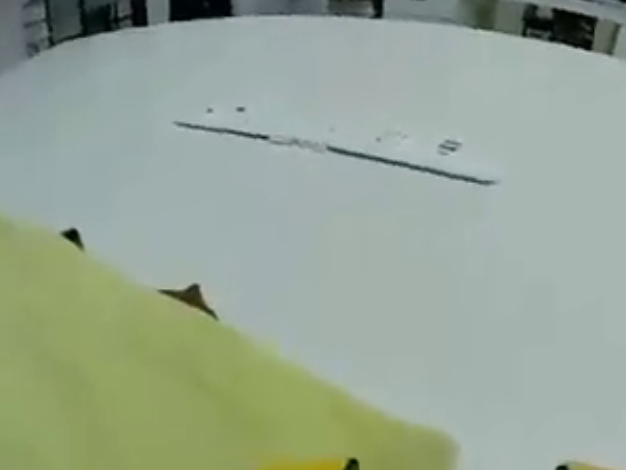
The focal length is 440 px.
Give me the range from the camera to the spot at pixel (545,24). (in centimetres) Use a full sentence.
In this image, the depth of the spot at pixel (545,24) is roughly 376.7 cm.
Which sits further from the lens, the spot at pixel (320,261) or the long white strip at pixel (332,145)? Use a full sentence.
From the camera's viewpoint, the farther of the long white strip at pixel (332,145) and the spot at pixel (320,261) is the long white strip at pixel (332,145).
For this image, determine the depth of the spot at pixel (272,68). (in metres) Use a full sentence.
Relative to the camera, the spot at pixel (272,68) sits at a depth of 0.538 m.
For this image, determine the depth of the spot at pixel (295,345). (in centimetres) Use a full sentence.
Seen from the camera, the spot at pixel (295,345) lies at a depth of 17.3 cm.
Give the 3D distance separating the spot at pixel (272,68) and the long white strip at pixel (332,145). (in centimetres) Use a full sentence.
As the crow flies, the spot at pixel (272,68) to the long white strip at pixel (332,145) is 27.4 cm.
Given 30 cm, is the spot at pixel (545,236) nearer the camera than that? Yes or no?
yes
